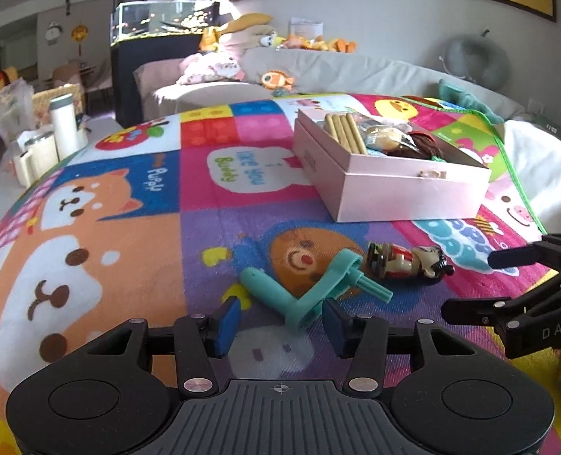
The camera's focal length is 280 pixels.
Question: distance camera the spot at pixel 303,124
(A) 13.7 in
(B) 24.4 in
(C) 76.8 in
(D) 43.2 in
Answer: (A) 13.7 in

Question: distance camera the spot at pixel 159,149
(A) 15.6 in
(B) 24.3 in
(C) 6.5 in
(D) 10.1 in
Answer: (A) 15.6 in

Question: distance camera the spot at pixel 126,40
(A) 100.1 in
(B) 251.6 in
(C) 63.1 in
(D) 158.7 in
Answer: (C) 63.1 in

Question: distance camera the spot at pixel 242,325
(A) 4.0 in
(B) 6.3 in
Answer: (B) 6.3 in

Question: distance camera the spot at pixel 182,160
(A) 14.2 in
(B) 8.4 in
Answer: (A) 14.2 in

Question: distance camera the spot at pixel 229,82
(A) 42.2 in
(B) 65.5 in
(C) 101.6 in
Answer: (B) 65.5 in

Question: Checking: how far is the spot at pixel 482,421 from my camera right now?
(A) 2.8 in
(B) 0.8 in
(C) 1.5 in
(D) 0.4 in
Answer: (C) 1.5 in

